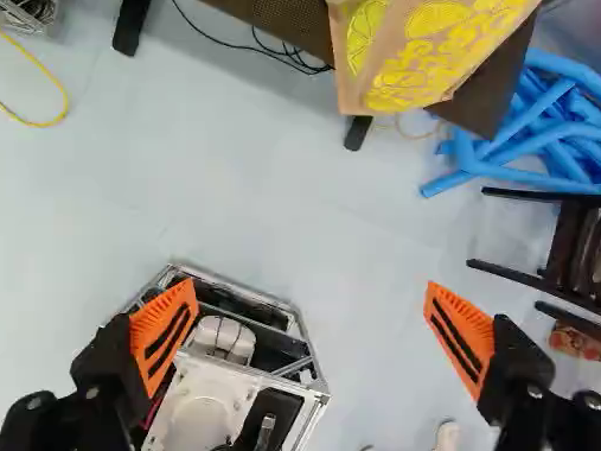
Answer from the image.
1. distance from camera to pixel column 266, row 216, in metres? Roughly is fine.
1.17 m
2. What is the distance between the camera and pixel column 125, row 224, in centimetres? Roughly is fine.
110 cm
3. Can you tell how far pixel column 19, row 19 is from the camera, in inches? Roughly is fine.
33 in
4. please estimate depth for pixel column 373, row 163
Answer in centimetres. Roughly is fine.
120 cm
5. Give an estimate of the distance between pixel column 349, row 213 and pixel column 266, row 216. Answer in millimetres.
355 mm
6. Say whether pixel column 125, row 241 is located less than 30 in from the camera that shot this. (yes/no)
No
